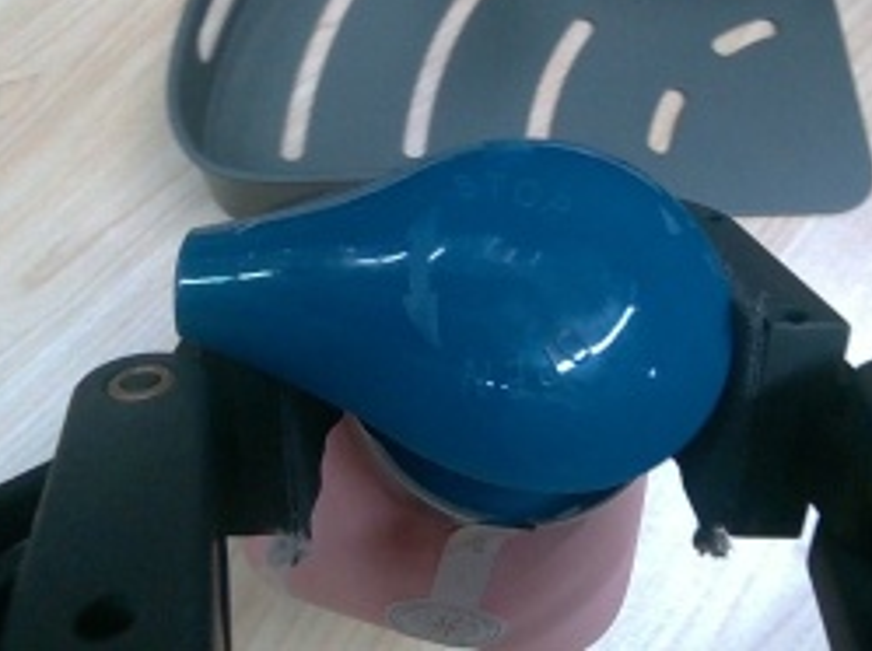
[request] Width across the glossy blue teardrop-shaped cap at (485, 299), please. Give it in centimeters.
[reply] Close to 4.6 centimeters.
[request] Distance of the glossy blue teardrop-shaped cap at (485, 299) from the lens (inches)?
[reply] The camera is 3.0 inches from the glossy blue teardrop-shaped cap at (485, 299).
